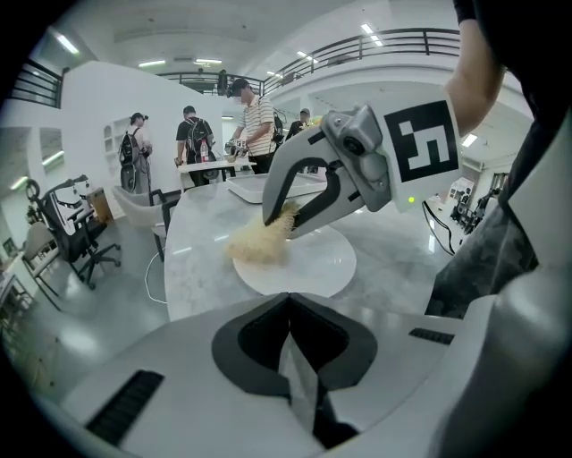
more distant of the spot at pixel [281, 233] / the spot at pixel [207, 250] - the spot at pixel [207, 250]
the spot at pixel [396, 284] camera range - 13.0 cm
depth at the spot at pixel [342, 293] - 12.3 cm
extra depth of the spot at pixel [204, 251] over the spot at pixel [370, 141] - 8.9 cm
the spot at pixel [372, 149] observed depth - 7.8 cm
